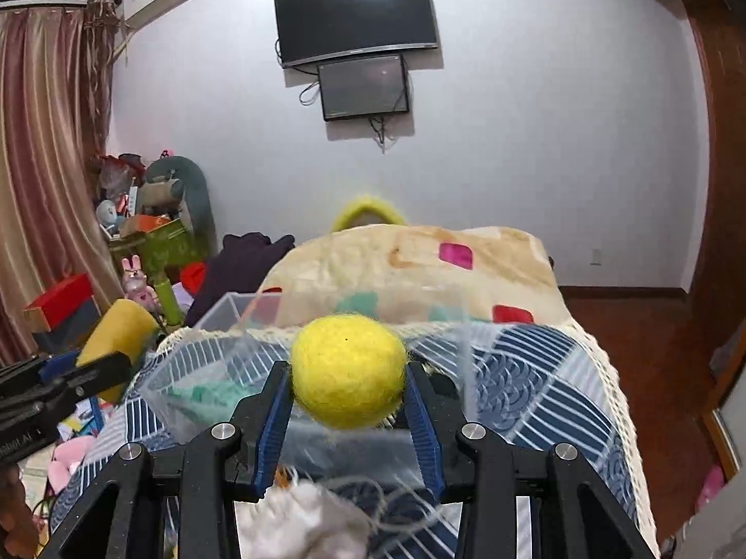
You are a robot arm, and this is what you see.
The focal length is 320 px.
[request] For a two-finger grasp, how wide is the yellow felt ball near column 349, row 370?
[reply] For the yellow felt ball near column 349, row 370, the width is 4.2 centimeters.
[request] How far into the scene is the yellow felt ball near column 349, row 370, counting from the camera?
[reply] The z-distance from the camera to the yellow felt ball near column 349, row 370 is 10.5 centimeters.
